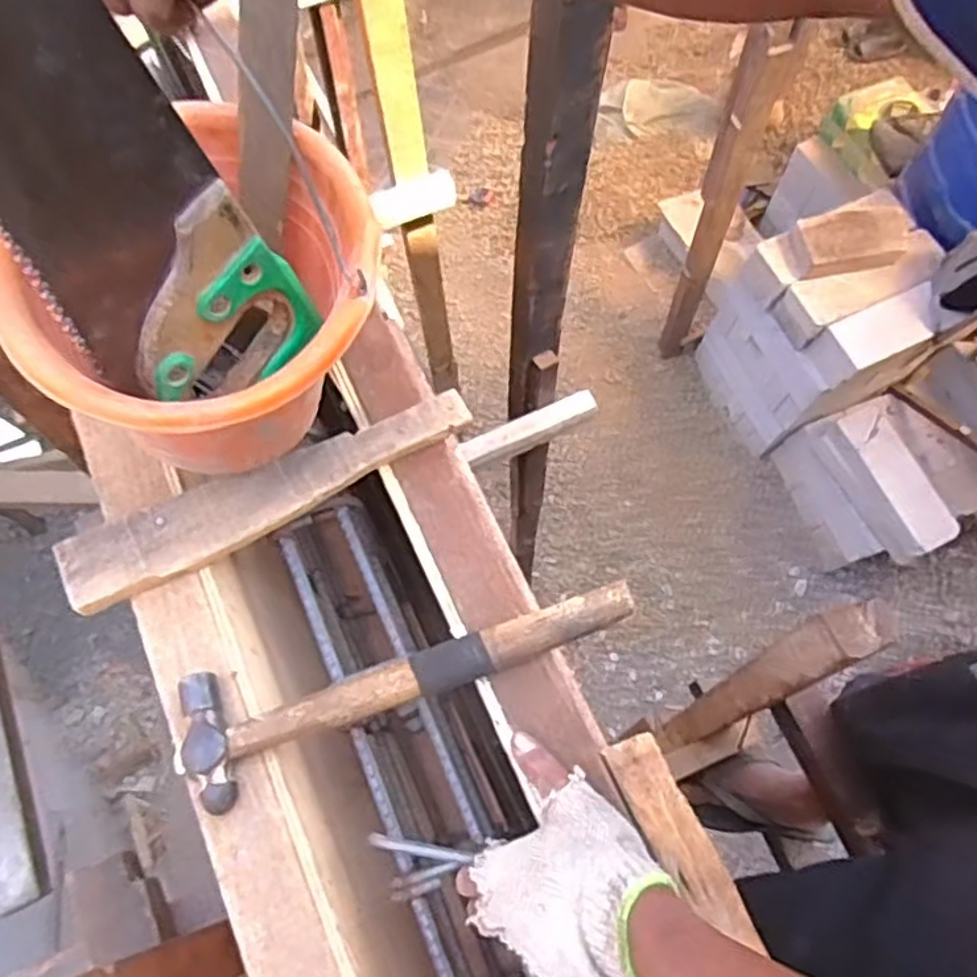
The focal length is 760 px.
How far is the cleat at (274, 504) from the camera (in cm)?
60.2
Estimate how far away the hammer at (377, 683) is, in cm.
54.0
